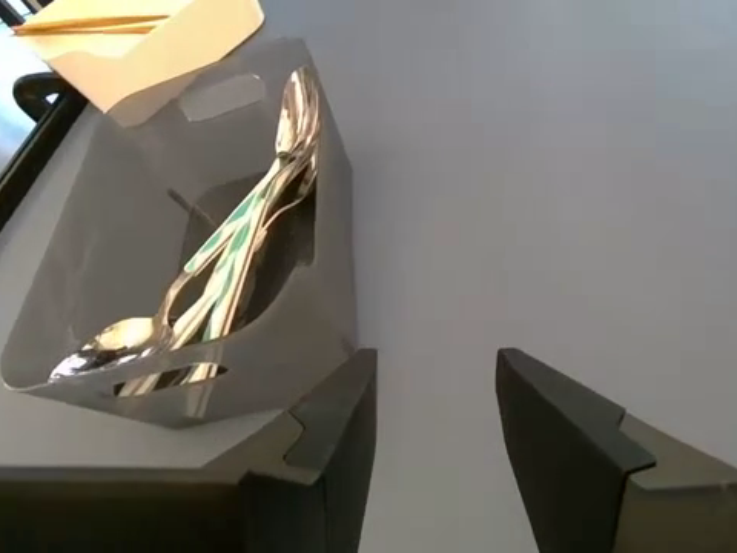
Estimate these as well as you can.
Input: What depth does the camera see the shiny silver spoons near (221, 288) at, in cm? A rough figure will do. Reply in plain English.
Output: In camera coordinates, the shiny silver spoons near (221, 288) has a depth of 26 cm.
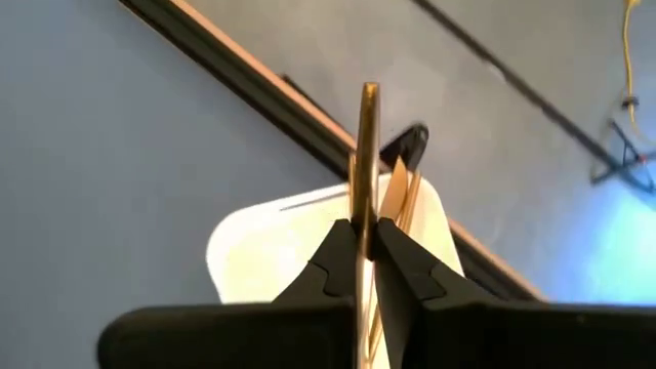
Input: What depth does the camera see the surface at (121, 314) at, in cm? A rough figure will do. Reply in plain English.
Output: In camera coordinates, the surface at (121, 314) has a depth of 22 cm.
